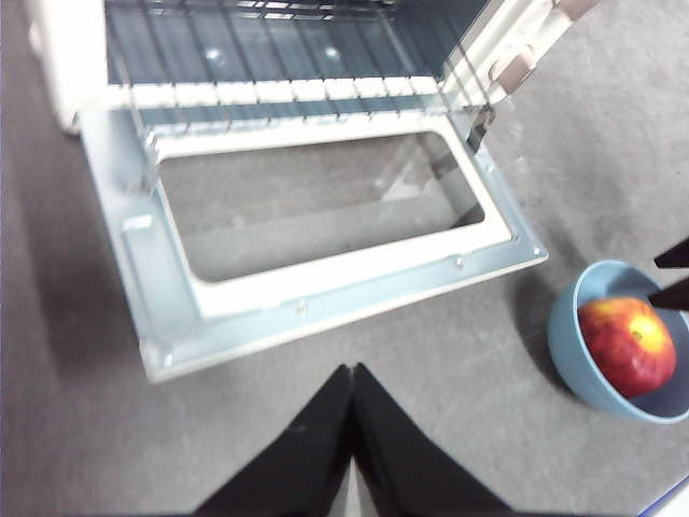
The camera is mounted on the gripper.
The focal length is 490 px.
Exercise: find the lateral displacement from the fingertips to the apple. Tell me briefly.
Best guess: 19.6 cm to the right.
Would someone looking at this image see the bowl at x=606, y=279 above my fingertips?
Yes.
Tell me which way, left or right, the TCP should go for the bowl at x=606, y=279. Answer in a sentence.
For the bowl, it's right.
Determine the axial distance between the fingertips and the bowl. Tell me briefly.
About 26.6 cm, forward only.
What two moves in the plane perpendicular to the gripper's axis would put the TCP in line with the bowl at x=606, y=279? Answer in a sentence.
Move the gripper 20.7 cm to the right and 8.5 cm down.
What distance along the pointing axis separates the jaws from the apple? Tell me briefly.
20.1 cm.
